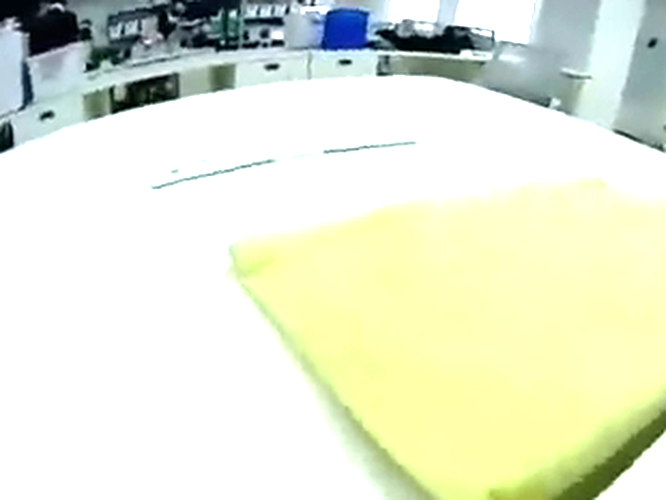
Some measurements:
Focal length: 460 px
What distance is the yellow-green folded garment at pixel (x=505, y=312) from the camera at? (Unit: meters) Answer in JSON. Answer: {"result_m": 0.193}
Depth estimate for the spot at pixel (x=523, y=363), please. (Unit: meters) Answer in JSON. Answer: {"result_m": 0.162}
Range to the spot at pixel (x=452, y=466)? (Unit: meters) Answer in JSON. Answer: {"result_m": 0.123}
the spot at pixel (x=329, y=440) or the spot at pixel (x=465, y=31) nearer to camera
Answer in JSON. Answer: {"result": "spot at pixel (x=329, y=440)"}
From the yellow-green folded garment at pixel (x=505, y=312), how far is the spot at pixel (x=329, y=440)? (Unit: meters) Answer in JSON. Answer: {"result_m": 0.100}
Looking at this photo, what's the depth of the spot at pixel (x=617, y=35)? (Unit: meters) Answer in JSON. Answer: {"result_m": 3.619}
